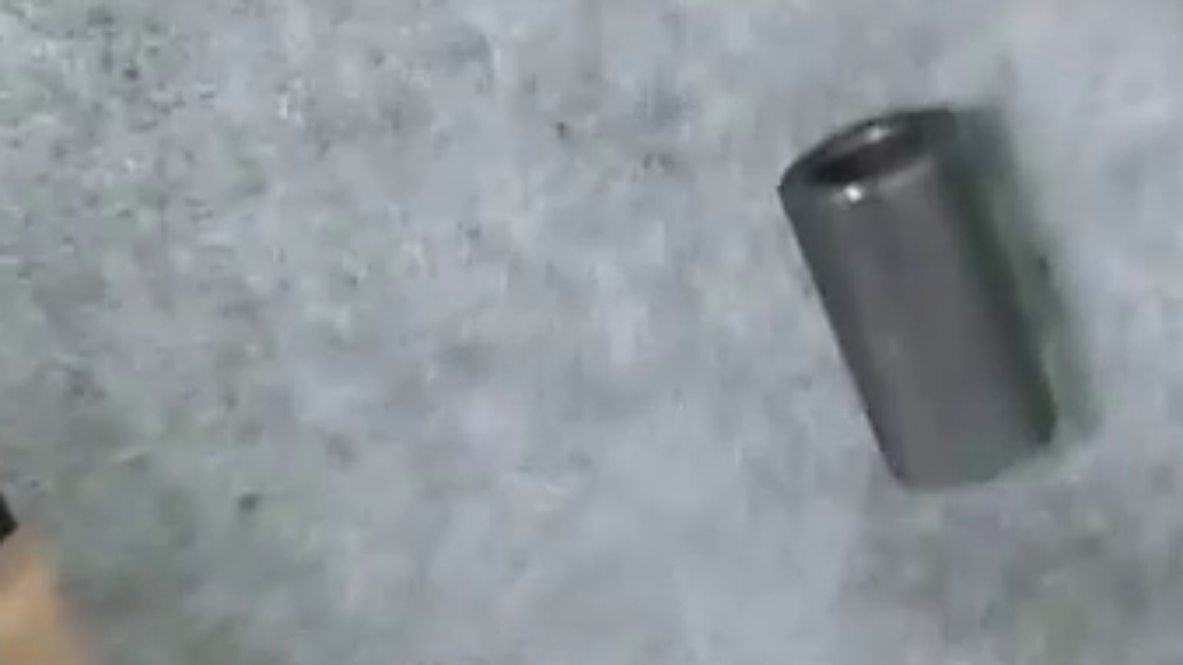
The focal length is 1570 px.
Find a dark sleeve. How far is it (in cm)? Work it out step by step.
Position in the image: (929, 295)
Opposite edges: (873, 115), (1013, 466)
Span in the image = sqrt((1013 - 873)**2 + (466 - 115)**2) = 378 px
True span ~ 3.8 cm
Distance = focal length * true span / span in the image = 1570 * 3.8 / 378 = 15.8 cm
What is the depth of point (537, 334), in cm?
18.0
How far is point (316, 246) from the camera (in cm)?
17.9
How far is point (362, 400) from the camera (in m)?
0.19
